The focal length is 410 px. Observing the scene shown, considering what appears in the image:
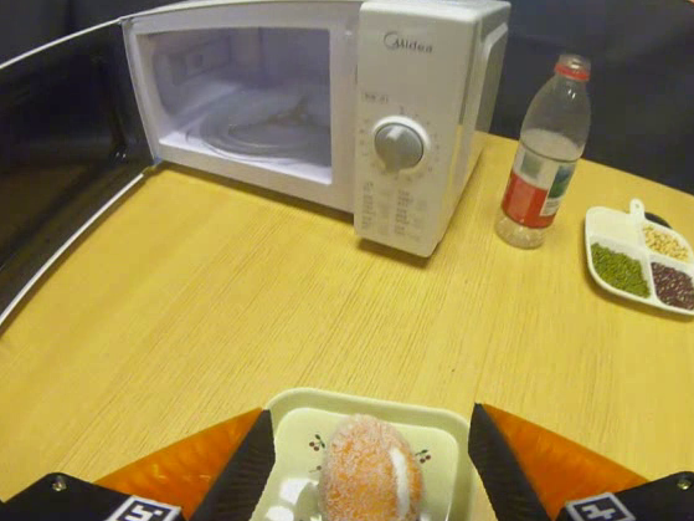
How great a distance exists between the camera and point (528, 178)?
31.9cm

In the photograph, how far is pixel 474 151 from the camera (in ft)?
1.225

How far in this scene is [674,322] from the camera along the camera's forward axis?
0.933 ft

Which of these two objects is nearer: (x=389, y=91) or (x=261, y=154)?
(x=389, y=91)

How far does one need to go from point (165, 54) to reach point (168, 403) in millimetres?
442

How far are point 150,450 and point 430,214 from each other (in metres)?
0.297

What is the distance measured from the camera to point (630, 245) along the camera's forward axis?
34.5cm

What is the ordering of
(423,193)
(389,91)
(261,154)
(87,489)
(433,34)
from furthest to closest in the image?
(261,154) → (423,193) → (389,91) → (433,34) → (87,489)

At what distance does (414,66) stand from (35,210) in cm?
39.4

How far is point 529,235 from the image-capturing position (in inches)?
14.07

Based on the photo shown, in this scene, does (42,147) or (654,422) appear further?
(42,147)

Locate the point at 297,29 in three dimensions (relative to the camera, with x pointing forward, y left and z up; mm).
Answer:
(262, 42, 206)

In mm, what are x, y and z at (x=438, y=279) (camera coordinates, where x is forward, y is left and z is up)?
(345, -81, -19)

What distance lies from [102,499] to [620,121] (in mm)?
691

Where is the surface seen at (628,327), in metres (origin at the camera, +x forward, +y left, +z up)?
(0.289, -0.254, -0.071)

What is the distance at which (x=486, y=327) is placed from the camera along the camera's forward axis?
1.000ft

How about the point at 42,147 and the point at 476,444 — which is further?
the point at 42,147

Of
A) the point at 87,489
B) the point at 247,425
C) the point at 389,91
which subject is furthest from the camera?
the point at 389,91

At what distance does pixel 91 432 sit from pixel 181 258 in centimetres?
20.7

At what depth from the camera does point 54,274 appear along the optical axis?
0.351 meters

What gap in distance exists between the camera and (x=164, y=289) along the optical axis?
337 mm

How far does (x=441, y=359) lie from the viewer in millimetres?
284

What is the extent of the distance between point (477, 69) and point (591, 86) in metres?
0.371
